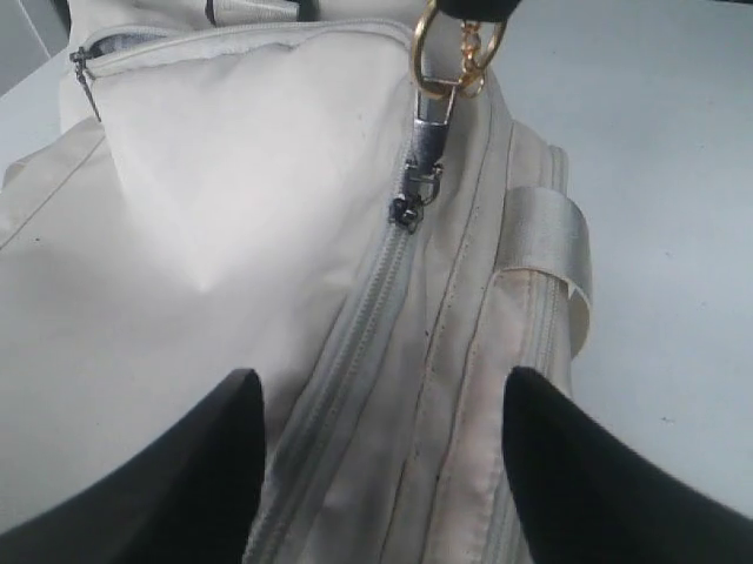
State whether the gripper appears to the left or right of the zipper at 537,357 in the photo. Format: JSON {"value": "left"}
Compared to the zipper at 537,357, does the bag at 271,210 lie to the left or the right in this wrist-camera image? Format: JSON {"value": "left"}
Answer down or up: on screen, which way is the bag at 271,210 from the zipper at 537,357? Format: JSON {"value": "up"}
